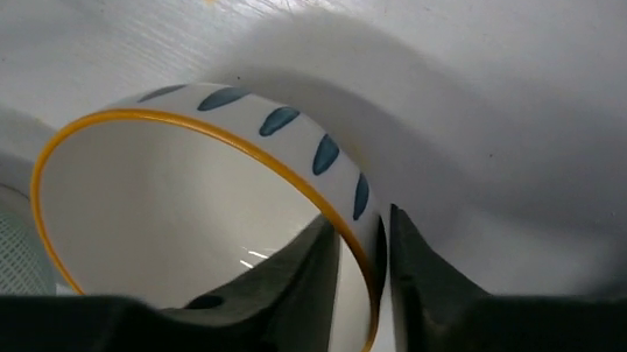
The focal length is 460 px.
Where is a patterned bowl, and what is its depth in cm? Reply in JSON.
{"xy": [173, 188], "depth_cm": 17.2}
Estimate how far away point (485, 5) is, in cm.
12.8
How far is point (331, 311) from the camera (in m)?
0.133
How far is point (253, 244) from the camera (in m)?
0.186
